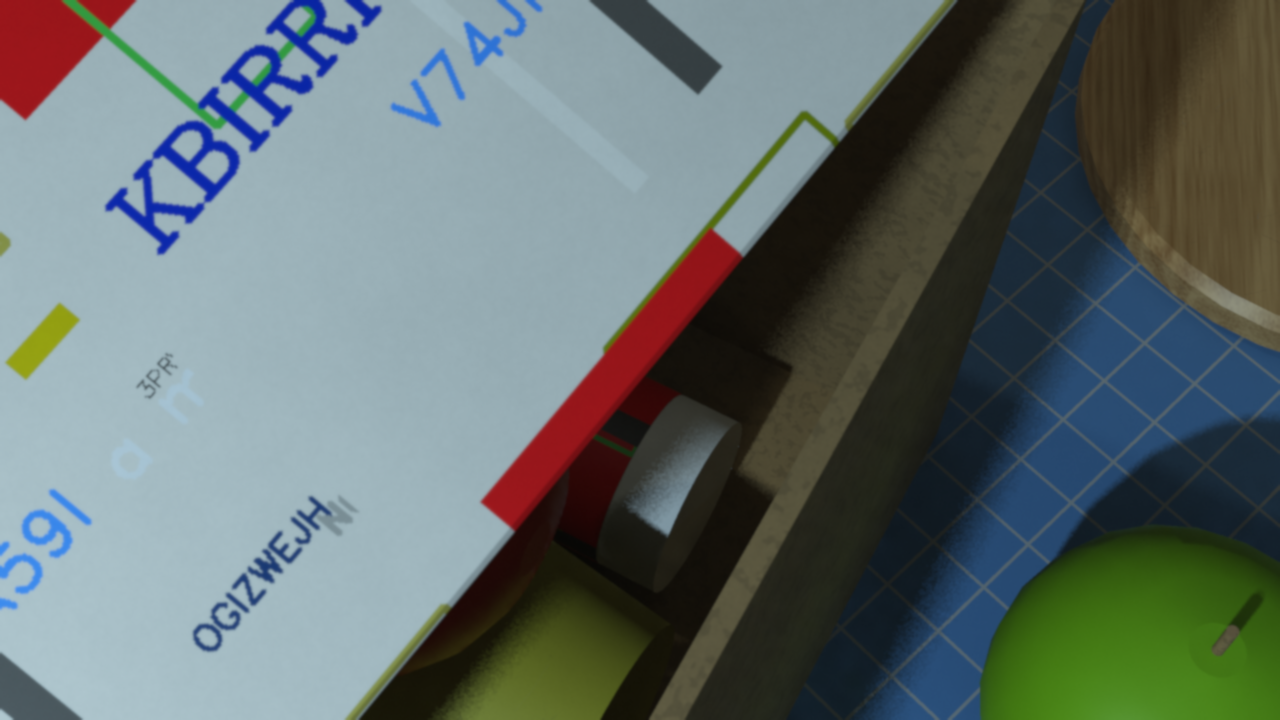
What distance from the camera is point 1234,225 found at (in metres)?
0.494

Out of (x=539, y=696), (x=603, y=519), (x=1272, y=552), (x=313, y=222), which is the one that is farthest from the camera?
(x=1272, y=552)

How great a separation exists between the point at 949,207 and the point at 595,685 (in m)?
0.121

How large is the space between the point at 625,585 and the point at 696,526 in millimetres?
23

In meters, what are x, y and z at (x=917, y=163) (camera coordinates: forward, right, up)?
(0.386, 0.057, 0.041)

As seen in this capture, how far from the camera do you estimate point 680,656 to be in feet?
1.454

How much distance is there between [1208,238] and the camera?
1.612ft

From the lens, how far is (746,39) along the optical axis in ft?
0.799

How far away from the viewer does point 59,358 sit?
0.747ft

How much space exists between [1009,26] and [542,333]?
0.469 feet

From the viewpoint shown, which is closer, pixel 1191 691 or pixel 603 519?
pixel 1191 691

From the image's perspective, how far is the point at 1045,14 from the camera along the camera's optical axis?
13.14 inches

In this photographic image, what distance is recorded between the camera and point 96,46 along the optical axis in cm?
23.1

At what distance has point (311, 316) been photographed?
23.3 cm

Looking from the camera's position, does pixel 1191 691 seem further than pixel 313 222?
Yes

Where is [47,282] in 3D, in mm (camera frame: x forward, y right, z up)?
(228, -72, 9)

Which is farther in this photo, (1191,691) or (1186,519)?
(1186,519)

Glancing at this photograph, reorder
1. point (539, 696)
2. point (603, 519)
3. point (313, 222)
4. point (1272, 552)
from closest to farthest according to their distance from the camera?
point (313, 222) → point (539, 696) → point (603, 519) → point (1272, 552)

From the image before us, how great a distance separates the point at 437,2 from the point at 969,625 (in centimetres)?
26.2

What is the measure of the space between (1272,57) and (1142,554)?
0.196 m

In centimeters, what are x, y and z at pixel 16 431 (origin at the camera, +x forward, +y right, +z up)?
(22.6, -7.5, -0.9)

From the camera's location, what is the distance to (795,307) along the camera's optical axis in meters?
0.455

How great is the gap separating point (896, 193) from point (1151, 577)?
9.5 centimetres
